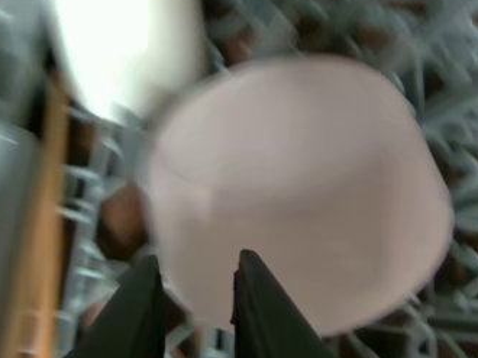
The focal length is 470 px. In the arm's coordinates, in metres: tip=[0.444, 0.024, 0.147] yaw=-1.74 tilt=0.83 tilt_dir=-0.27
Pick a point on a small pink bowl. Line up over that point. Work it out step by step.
Small pink bowl: pixel (294, 189)
Going straight down, the gripper lands at: (158, 307)
Gap right in the image ≈ 0.042 m
Gap up in the image ≈ 0.037 m
Image right, in the arm's axes = (cos(yaw), sin(yaw)) = (cos(-1.74), sin(-1.74)) = (-0.168, -0.986)
Image up, in the arm's axes = (-sin(yaw), cos(yaw)) = (0.986, -0.168)
Move = gap right × image right + gap up × image up = 0.042 × (-0.168, -0.986) + 0.037 × (0.986, -0.168) = (0.029, -0.048) m
Target = tip + move = (0.444, 0.024) + (0.029, -0.048) = (0.473, -0.024) m
Distance to move = √(0.029² + (-0.048)²) = 0.056 m
Lined up already (within 0.02 m)? 0.056 ≥ 0.02, so no
